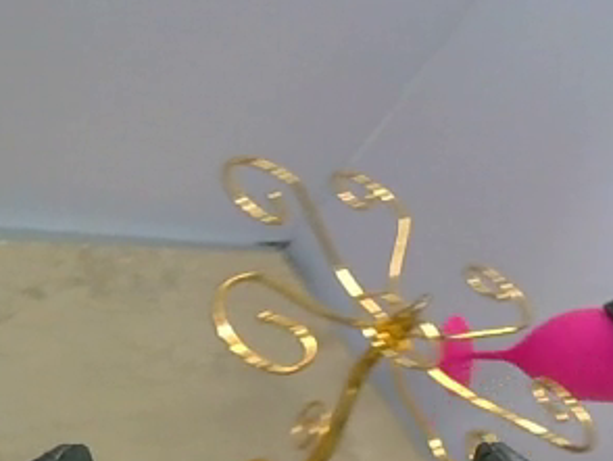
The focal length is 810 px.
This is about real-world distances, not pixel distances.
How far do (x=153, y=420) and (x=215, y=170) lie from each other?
0.34m

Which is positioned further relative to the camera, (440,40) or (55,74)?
(440,40)

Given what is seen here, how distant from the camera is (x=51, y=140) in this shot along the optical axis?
0.80 meters

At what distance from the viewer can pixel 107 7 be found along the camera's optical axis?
731mm

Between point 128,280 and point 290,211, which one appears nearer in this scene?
point 128,280

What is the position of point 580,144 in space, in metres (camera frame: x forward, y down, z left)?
(0.895, -0.092, -0.300)

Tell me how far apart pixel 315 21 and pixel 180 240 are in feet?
0.98

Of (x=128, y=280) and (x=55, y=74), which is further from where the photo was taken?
(x=128, y=280)

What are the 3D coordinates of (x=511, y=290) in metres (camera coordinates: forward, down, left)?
(0.533, 0.040, -0.136)

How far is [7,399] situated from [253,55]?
0.43 meters

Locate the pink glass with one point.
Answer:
[566, 351]

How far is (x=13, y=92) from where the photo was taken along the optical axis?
0.74 m

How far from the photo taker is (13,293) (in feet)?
2.49

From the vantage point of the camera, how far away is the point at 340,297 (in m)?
1.09

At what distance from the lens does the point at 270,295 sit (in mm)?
1012

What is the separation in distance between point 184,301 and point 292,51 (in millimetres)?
296

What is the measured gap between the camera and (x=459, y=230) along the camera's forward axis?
0.99m

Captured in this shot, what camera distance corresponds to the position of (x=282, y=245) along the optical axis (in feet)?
3.75
